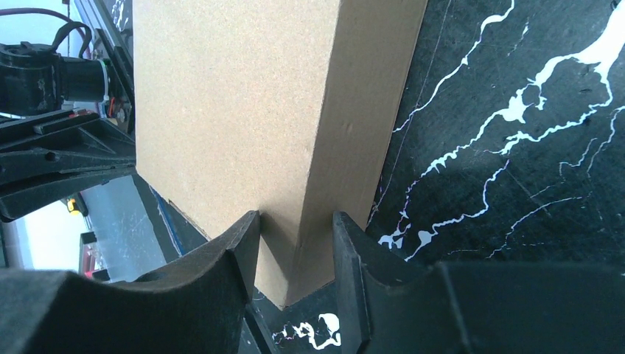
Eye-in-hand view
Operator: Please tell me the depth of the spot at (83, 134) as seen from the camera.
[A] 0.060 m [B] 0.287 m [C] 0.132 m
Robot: B
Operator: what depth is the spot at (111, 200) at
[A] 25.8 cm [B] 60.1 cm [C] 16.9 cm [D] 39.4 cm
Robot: B
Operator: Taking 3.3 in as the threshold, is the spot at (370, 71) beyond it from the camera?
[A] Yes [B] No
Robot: A
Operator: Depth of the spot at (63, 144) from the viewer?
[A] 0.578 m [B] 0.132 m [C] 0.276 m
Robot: C
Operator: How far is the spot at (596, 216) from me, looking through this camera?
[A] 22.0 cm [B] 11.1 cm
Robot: B
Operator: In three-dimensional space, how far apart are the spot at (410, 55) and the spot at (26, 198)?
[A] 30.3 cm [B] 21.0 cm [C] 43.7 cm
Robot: A
